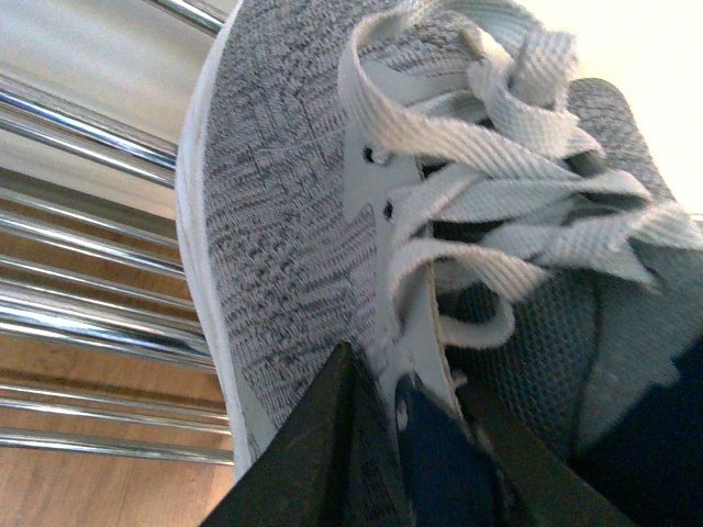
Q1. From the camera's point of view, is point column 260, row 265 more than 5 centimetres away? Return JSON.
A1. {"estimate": true}

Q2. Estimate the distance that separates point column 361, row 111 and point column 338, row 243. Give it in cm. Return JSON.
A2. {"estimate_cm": 2.8}

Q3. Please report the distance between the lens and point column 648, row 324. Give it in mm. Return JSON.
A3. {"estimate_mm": 79}

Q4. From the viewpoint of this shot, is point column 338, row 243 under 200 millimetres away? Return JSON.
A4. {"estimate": true}

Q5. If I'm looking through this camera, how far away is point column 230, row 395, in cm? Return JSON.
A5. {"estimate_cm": 10.1}

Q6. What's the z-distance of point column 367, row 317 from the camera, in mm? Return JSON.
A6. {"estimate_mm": 89}

